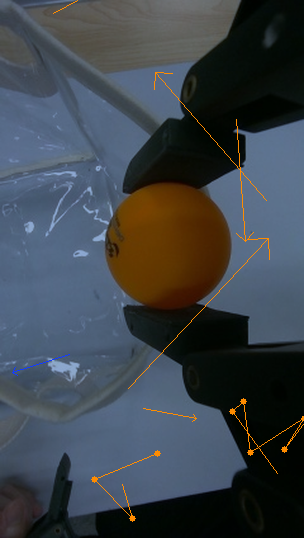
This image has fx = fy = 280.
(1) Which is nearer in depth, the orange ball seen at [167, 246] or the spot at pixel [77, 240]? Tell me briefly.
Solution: Going with the orange ball seen at [167, 246].
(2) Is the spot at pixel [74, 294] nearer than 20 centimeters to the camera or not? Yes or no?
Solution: No.
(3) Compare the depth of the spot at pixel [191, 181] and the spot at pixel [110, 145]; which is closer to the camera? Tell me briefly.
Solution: The spot at pixel [191, 181] sits closer.
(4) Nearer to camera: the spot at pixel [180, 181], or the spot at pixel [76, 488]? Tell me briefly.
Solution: Going with the spot at pixel [180, 181].
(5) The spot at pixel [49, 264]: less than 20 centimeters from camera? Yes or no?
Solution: No.
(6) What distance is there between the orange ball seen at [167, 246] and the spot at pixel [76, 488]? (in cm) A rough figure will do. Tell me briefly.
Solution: Roughly 36 centimeters.
